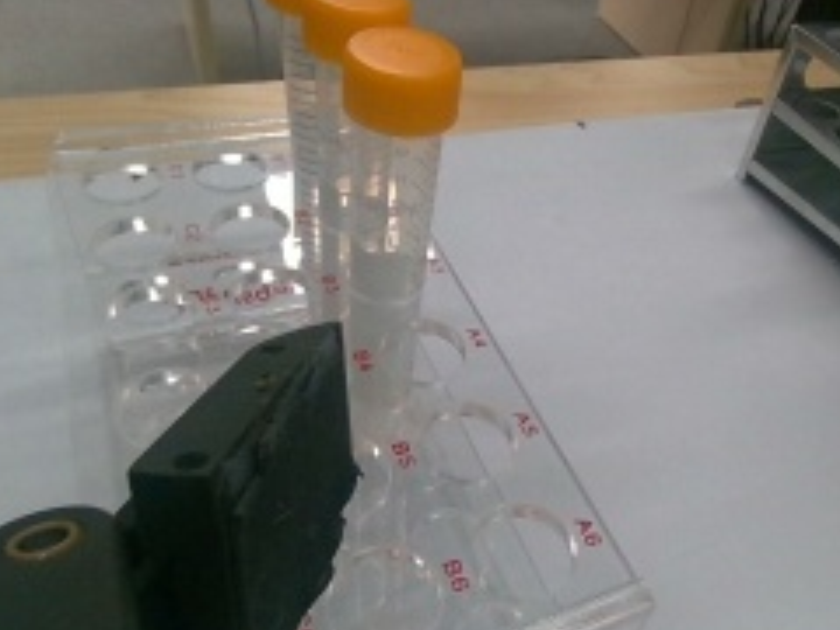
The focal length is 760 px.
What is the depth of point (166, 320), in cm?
14.8
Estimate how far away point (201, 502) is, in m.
0.064
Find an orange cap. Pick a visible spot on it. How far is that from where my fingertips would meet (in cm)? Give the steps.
Where the fingertips would meet: pixel (598, 374), depth: about 11.2 cm
Orange cap: pixel (400, 68), depth: about 12.7 cm
Forward = object depth - fingertip depth = 12.7 - 11.2 = 1.5 cm
Right of the fingertips: about -3.2 cm
Down from the fingertips: about -5.1 cm
Distance = sqrt(forward^2 + right^2 + down^2) = sqrt(1.5^2 + (-3.2)^2 + (-5.1)^2) = 6.2 cm
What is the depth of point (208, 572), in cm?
6.6
